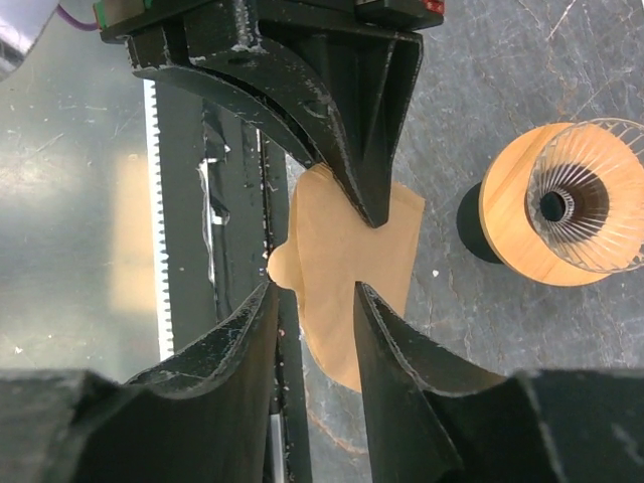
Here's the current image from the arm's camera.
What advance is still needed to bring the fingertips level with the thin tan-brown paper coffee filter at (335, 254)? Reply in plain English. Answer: The forward offset of the thin tan-brown paper coffee filter at (335, 254) from the gripper's fingertips along the approach axis is 29 mm.
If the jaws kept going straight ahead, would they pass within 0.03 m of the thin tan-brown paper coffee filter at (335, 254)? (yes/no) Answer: yes
